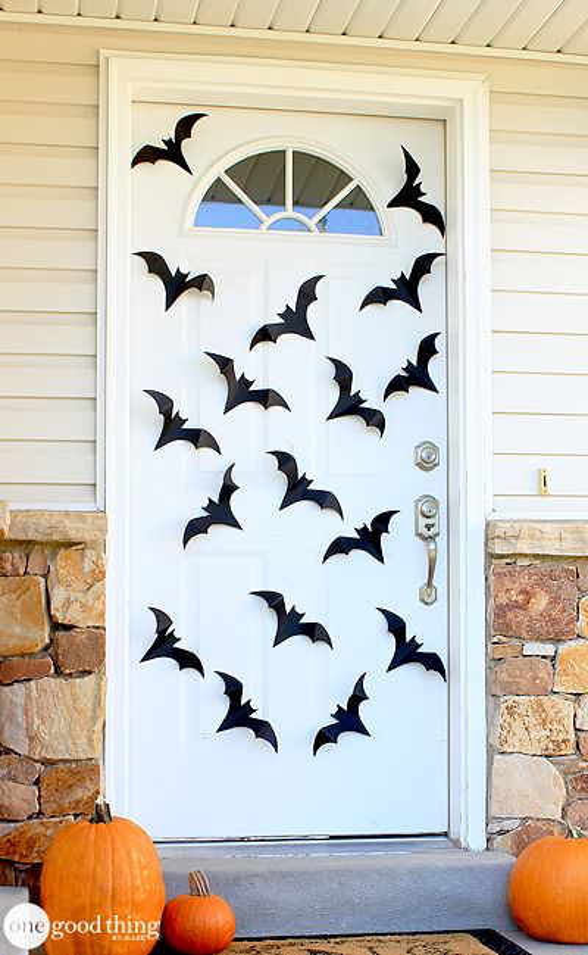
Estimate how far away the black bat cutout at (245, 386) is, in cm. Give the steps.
Edges: (207, 352), (288, 410)
Actual size ≈ 30.5 cm
Size in pixels = sqrt((288 - 207)^2 + (410 - 352)^2) = 100 px
Focal length ≈ 1210 px
Depth = focal length * actual size / size in pixels = 1210 * 30.5 / 100 = 369.1 cm
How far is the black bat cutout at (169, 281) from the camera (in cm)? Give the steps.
Edges: (134, 252), (213, 297)
Actual size ≈ 27.6 cm
Size in pixels = sqrt((213 - 134)^2 + (297 - 252)^2) = 91 px
Depth = focal length * actual size / size in pixels = 1210 * 27.6 / 91 = 367.0 cm
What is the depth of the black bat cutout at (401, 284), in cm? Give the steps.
Edges: (361, 310), (443, 252)
Actual size ≈ 31.5 cm
Size in pixels = sqrt((443 - 361)^2 + (310 - 252)^2) = 100 px
Depth = focal length * actual size / size in pixels = 1210 * 31.5 / 100 = 381.1 cm
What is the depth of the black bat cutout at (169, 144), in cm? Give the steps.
Edges: (131, 168), (205, 113)
Actual size ≈ 28.3 cm
Size in pixels = sqrt((205 - 131)^2 + (168 - 113)^2) = 92 px
Depth = focal length * actual size / size in pixels = 1210 * 28.3 / 92 = 372.2 cm
